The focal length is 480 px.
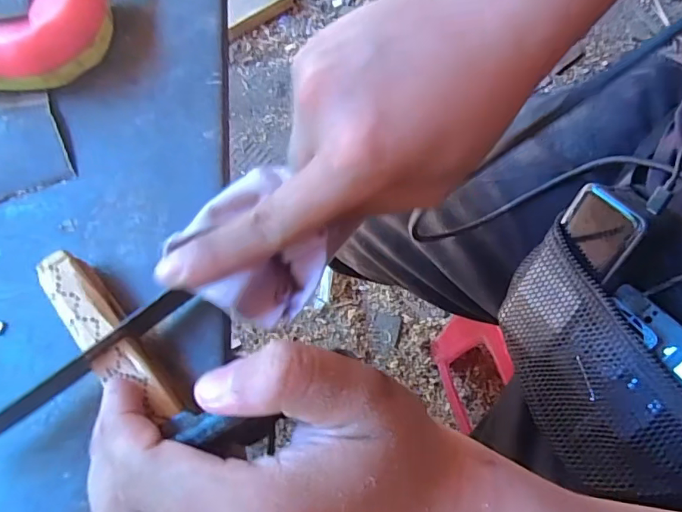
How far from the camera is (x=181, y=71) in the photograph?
247 mm

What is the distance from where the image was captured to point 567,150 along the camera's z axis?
38.1 cm

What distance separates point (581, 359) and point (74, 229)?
30.3 centimetres

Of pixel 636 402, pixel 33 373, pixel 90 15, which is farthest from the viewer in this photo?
pixel 636 402

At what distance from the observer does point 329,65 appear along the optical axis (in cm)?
16.9

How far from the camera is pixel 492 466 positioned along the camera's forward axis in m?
0.183

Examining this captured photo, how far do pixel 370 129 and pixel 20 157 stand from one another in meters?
0.177

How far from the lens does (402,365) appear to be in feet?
2.925

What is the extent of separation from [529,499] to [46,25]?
285mm

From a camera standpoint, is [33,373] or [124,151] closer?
[33,373]

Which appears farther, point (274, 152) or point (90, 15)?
point (274, 152)

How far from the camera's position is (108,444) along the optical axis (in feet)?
0.523

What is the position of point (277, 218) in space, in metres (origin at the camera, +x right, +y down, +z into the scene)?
(-0.022, -0.013, 0.178)

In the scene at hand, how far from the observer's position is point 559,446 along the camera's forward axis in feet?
1.028

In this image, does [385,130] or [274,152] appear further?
[274,152]

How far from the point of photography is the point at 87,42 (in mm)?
238

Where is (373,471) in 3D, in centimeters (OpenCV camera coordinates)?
(1.0, 6.7, 14.7)

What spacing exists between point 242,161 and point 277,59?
0.944 ft

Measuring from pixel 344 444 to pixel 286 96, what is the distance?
110.1 cm

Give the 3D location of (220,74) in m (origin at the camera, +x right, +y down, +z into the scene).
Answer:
(-0.059, -0.090, 0.245)

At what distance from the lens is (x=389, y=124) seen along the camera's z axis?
0.526ft

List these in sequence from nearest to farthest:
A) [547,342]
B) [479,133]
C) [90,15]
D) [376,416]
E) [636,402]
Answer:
1. [376,416]
2. [479,133]
3. [90,15]
4. [636,402]
5. [547,342]

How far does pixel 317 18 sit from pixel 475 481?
1.253 metres
